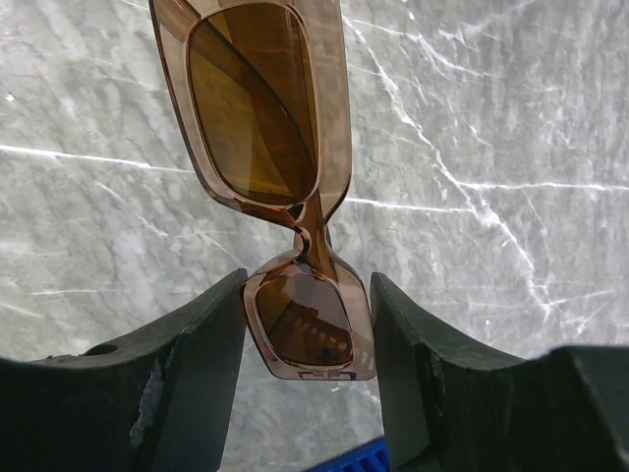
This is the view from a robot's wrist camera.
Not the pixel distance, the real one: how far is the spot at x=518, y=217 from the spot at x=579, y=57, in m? 0.128 m
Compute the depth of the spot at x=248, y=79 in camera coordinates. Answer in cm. 9.6 cm
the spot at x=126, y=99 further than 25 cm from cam no
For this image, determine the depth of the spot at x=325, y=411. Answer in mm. 315 mm
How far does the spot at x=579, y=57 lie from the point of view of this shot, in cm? 29.1 cm
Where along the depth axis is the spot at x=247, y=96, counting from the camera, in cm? 9.8 cm
